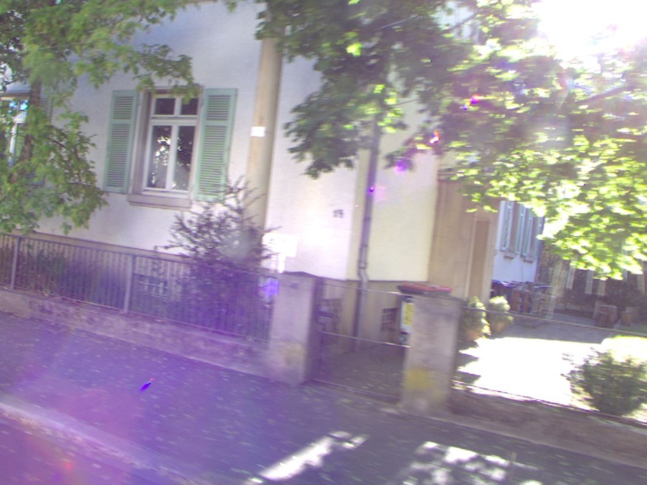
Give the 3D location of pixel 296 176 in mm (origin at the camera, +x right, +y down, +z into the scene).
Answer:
(-402, -935, 8759)

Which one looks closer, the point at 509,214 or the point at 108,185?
the point at 108,185

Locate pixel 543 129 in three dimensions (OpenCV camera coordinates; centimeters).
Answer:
(186, -92, 514)

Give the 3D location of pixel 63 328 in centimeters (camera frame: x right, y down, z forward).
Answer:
(-336, 107, 758)

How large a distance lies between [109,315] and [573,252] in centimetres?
637

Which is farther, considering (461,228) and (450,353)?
(461,228)

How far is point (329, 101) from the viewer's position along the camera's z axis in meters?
5.13

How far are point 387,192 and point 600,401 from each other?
474 cm

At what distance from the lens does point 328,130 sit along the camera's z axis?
194 inches

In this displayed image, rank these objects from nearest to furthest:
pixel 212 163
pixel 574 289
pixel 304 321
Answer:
pixel 304 321 → pixel 212 163 → pixel 574 289

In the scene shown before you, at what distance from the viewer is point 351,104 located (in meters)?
5.20

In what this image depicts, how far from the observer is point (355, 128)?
5039mm

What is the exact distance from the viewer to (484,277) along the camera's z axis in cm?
1301

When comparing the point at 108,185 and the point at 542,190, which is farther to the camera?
the point at 108,185

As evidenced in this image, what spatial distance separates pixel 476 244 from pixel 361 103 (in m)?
8.81

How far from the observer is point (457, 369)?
18.6 ft

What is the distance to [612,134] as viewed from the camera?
4576mm

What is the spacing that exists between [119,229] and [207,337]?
444 centimetres

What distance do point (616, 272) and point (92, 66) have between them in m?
7.19

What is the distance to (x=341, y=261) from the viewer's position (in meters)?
8.33

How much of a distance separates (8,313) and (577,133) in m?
7.40

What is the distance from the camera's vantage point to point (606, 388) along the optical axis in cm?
541

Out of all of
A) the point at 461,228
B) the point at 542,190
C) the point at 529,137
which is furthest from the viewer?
the point at 461,228
